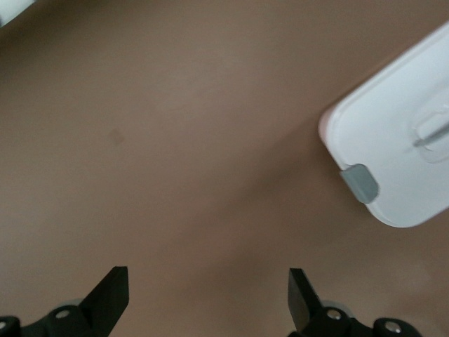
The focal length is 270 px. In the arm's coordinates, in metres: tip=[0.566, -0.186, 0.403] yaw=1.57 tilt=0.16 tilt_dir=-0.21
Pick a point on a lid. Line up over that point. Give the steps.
Lid: pixel (386, 133)
Spot straight below the gripper: (227, 154)
Offset right in the picture ≈ 0.238 m
Offset up in the picture ≈ 0.053 m
Picture right, in the arm's axes = (cos(yaw), sin(yaw)) = (cos(1.57), sin(1.57)) = (0.001, 1.000)
Picture up, in the arm's axes = (-sin(yaw), cos(yaw)) = (-1.000, 0.001)
Move = offset right * picture right + offset up * picture up = 0.238 * (0.001, 1.000) + 0.053 * (-1.000, 0.001) = (-0.053, 0.238) m
New position = tip + move = (0.566, -0.186) + (-0.053, 0.238) = (0.513, 0.052) m
Distance to move = sqrt((-0.053)^2 + 0.238^2) = 0.244 m
Lined up already (within 0.02 m)? 0.244 >= 0.02, so no
